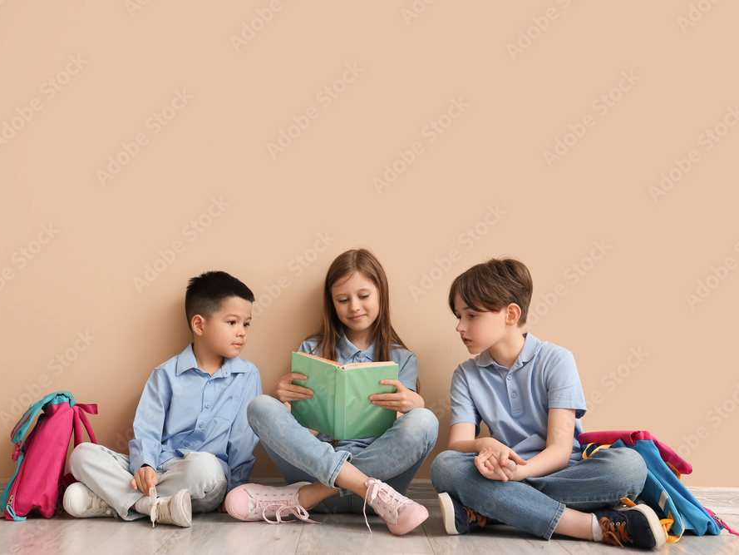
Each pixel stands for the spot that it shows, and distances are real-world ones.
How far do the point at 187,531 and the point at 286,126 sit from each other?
1402 mm

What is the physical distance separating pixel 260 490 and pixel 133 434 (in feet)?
2.17

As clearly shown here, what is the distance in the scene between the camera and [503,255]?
2.15m

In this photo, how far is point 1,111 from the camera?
2.15 m

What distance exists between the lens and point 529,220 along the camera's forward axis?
2161 millimetres

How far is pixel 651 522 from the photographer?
142 centimetres

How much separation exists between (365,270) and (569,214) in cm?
80

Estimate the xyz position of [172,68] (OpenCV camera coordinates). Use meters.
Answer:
(-0.74, -0.78, 2.16)

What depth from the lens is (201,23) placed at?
2.17 meters

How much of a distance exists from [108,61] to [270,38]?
2.03ft

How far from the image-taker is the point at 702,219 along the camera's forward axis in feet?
7.08

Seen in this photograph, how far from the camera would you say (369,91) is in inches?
85.4

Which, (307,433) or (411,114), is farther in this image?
(411,114)

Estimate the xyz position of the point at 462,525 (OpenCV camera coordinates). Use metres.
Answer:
(0.25, 0.67, 1.56)

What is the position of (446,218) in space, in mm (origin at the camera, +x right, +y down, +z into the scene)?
(289, -221, 2160)

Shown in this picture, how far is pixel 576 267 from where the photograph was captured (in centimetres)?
214

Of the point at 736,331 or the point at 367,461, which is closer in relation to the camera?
the point at 367,461

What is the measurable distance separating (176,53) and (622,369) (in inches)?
79.7

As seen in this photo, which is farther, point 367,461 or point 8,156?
point 8,156

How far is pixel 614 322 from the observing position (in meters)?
2.13

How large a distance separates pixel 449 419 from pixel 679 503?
748mm
